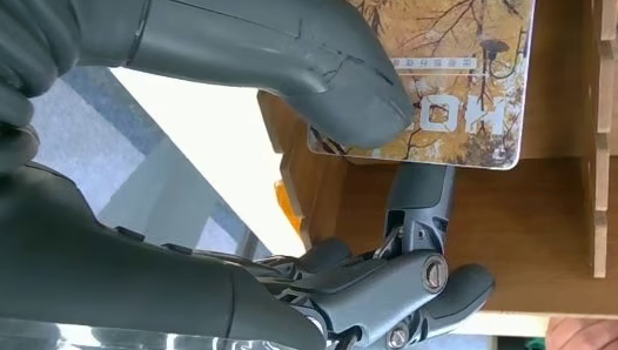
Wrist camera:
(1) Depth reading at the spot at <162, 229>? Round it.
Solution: 1.35 m
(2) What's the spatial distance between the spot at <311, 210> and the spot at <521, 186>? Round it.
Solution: 0.08 m
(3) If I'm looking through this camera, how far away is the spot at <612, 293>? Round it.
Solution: 0.15 m
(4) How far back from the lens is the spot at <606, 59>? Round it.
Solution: 0.11 m
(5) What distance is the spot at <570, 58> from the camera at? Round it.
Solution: 0.16 m
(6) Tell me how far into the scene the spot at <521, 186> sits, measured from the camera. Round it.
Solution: 0.18 m
